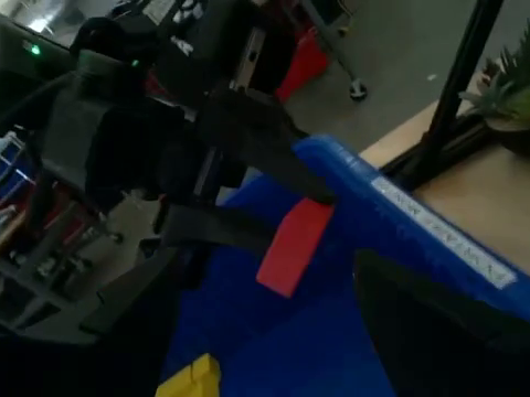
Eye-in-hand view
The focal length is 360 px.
The flat-faced red plastic block @ (x=305, y=222) — how far ahead of the fingertips along the approach axis? About 6.1 cm.
Need to know: does aligning with the flat-faced red plastic block @ (x=305, y=222) require a leftward move of the jaws? Reply YES or NO. NO.
